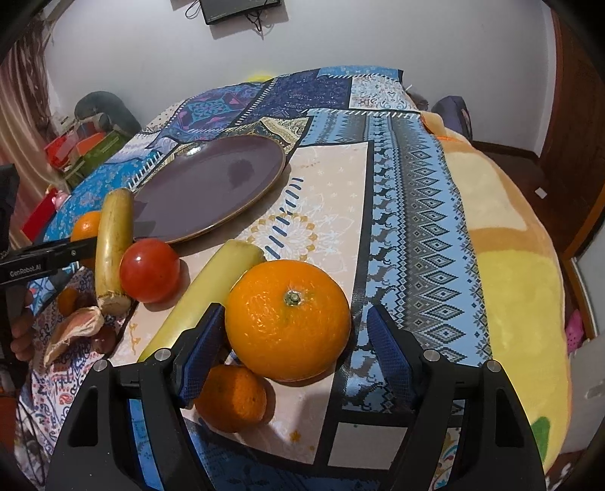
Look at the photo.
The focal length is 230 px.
- point column 438, row 377 range from camera: 5.6 cm
- measured depth of point column 387, row 352: 8.2 cm
- distant one of point column 175, row 275, point column 219, row 134: point column 219, row 134
- point column 435, row 191 range from camera: 17.4 cm
- point column 283, row 343 range from camera: 9.0 cm
- point column 283, row 343 → point column 175, row 275 length: 10.5 cm
- direct distance point column 387, row 352–point column 385, row 327: 1.1 cm
- straight-line distance point column 435, row 191 to point column 438, row 377: 16.9 cm
